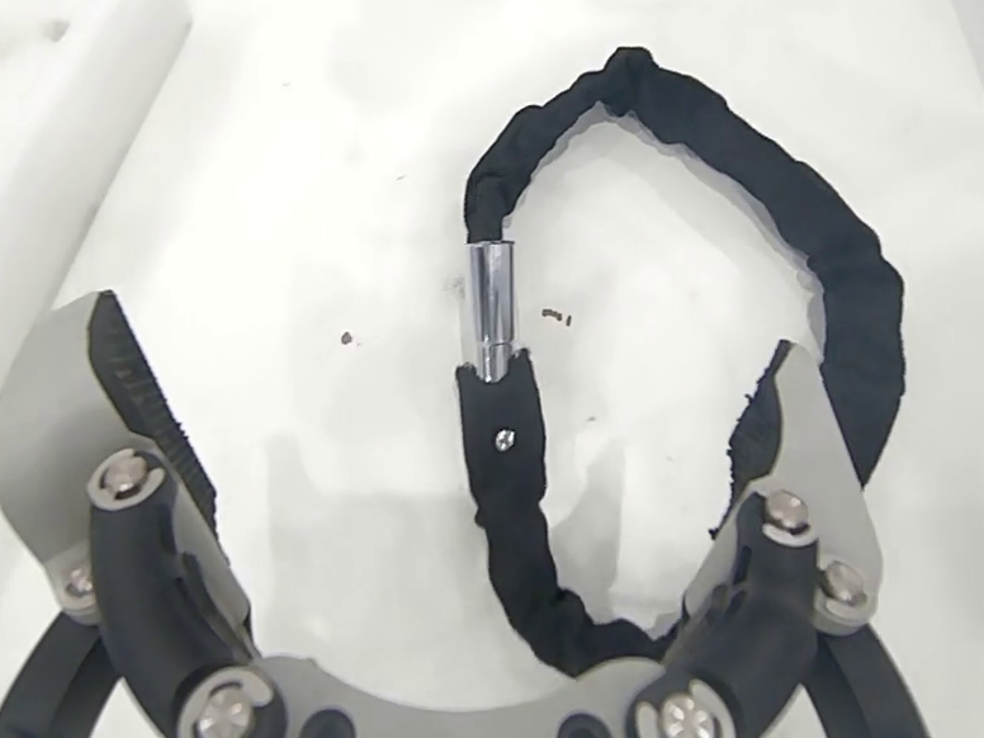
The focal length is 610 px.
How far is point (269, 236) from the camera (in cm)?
25.8
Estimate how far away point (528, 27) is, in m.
0.298
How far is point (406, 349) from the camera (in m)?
0.237
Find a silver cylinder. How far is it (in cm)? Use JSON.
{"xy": [492, 310], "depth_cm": 20.5}
